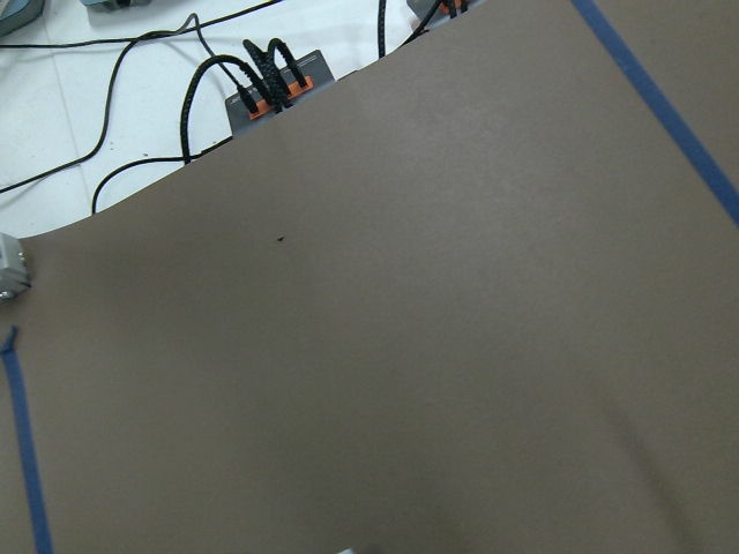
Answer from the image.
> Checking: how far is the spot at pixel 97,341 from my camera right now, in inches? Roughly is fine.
About 13 in
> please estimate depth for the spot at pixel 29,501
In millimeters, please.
About 299 mm
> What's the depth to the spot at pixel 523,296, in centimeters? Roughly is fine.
About 27 cm
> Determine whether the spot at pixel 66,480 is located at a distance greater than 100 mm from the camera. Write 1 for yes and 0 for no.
1
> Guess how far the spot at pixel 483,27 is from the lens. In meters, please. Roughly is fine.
About 0.32 m
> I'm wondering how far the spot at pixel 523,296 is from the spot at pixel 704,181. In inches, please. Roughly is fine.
About 4 in
